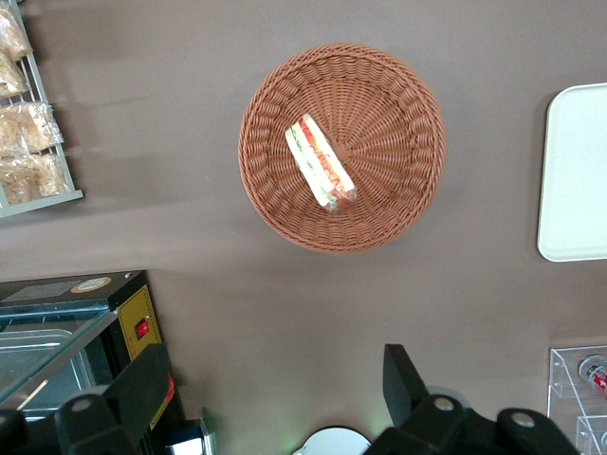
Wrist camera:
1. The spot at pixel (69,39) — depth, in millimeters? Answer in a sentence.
Looking through the camera, the spot at pixel (69,39) is about 557 millimeters away.
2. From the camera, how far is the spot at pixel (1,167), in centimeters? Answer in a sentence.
The z-distance from the camera to the spot at pixel (1,167) is 55.4 centimeters.
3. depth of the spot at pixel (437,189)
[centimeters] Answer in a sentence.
The spot at pixel (437,189) has a depth from the camera of 57.8 centimeters.
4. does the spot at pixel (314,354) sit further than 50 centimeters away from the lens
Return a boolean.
True
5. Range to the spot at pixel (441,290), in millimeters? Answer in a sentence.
From the lens, the spot at pixel (441,290) is about 623 millimeters away.
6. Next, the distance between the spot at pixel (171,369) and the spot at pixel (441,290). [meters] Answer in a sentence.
The spot at pixel (171,369) and the spot at pixel (441,290) are 0.525 meters apart.
